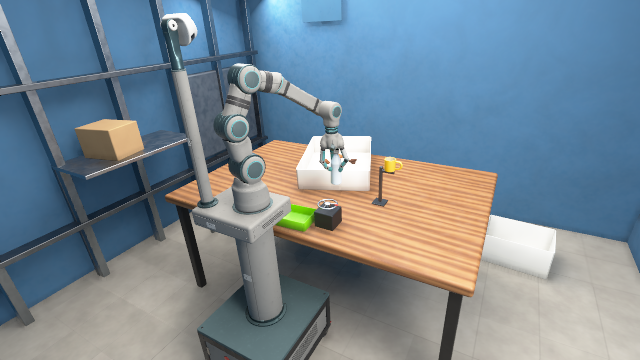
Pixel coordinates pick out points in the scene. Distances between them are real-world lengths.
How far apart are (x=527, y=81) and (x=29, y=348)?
360.6 cm

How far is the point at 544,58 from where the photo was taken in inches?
90.63

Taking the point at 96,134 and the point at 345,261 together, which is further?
the point at 345,261

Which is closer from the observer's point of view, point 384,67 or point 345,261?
point 345,261

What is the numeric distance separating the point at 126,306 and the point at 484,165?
2.860 metres

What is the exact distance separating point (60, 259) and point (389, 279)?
225.9 cm

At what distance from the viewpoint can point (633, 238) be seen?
240.2cm

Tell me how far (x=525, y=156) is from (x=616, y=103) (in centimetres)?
62.5

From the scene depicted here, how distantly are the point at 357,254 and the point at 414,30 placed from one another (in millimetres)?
2032

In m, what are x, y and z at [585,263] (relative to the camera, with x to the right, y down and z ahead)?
(1.846, 0.581, 2.314)

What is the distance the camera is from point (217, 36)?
3114mm

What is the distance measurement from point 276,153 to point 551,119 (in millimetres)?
2029

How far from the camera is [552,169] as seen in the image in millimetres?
2547

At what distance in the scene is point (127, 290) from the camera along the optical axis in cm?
228.5

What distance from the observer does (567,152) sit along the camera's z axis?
96.64 inches

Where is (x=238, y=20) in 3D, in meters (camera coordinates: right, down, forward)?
(-0.809, -1.583, 3.304)

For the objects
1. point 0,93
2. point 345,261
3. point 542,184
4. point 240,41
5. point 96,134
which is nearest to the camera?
point 0,93

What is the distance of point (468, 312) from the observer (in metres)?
1.982

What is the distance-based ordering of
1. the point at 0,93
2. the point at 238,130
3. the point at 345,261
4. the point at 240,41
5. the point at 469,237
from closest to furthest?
the point at 238,130 → the point at 469,237 → the point at 0,93 → the point at 345,261 → the point at 240,41

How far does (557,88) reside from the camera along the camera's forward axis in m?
2.333

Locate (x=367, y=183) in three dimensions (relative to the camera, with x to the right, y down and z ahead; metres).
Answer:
(0.267, 0.020, 1.868)

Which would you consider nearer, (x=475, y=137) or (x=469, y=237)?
(x=469, y=237)

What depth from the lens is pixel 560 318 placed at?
1.914 meters
